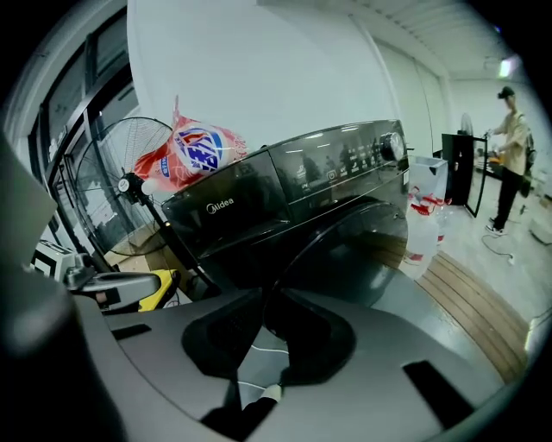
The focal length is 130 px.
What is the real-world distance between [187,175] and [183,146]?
0.053 metres

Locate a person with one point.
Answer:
[509,154]

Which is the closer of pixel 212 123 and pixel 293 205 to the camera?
pixel 293 205

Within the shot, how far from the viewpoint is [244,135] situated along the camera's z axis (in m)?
0.765

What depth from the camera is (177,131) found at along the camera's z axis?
179 mm

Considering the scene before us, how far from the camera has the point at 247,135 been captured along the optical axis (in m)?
0.768

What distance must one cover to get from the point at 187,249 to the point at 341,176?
313mm

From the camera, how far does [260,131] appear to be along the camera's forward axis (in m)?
0.776

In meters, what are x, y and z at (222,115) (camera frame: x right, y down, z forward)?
(-0.338, -0.707, 0.676)

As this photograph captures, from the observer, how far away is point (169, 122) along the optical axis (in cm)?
60.6

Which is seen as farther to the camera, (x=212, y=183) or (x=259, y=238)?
(x=259, y=238)

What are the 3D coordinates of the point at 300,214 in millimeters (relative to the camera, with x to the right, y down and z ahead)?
(47, -14, 222)

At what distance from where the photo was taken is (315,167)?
7.65 inches

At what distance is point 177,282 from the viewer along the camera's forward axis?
59.1cm

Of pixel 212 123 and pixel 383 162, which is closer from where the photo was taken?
pixel 383 162

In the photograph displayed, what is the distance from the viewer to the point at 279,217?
0.218 meters

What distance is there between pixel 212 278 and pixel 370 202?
373 millimetres

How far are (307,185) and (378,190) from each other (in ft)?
0.595
